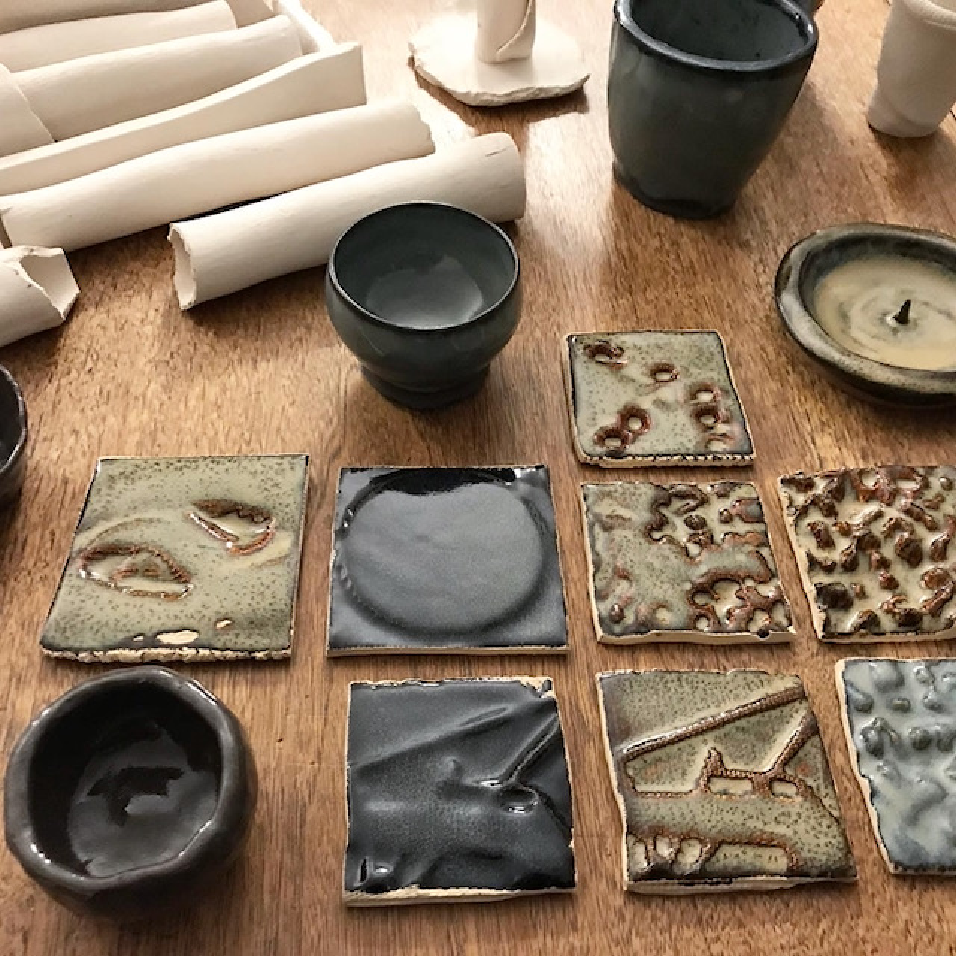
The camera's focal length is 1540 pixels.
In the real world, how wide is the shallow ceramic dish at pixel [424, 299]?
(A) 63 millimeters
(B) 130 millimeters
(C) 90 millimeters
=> C
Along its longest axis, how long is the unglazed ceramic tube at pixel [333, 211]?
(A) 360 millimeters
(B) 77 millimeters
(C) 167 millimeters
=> C
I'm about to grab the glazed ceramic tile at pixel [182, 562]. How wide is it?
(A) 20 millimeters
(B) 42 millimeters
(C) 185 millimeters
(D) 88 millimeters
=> D
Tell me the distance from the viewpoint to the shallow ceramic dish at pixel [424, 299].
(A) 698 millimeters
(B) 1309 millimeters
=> A
